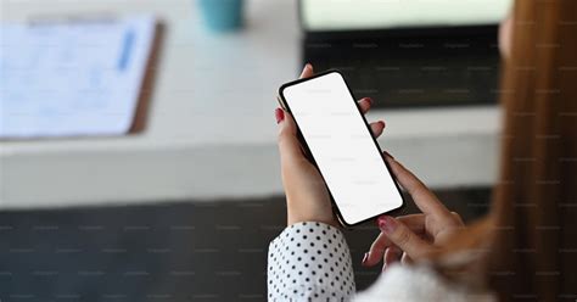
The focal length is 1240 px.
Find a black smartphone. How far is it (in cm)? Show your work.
Location: (341, 146)
Edges: (306, 78), (377, 214)
Size in pixels = sqrt((377 - 306)^2 + (214 - 78)^2) = 153 px
Physical size ≈ 14.0 cm
Distance = focal length * physical size / size in pixels = 1240 * 14.0 / 153 = 113.5 cm
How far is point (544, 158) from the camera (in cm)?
96.5
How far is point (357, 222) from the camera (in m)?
1.109
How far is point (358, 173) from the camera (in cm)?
111.6
